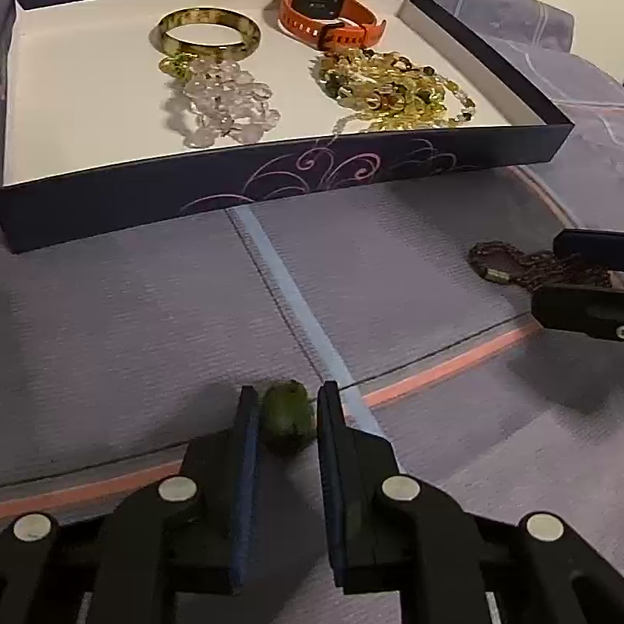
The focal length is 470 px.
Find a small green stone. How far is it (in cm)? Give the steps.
Pixel: (286, 414)
Edges: (287, 380), (289, 456)
Apparent span = √((289 − 287)² + (456 − 380)²) = 76 px
True span ≈ 2.1 cm
Depth = focal length × true span / apparent span = 470 × 2.1 / 76 = 13.0 cm
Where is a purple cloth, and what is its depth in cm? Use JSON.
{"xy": [55, 337], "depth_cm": 13.3}
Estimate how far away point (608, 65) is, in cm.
64.3
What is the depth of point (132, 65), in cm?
22.5
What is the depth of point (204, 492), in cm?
7.9
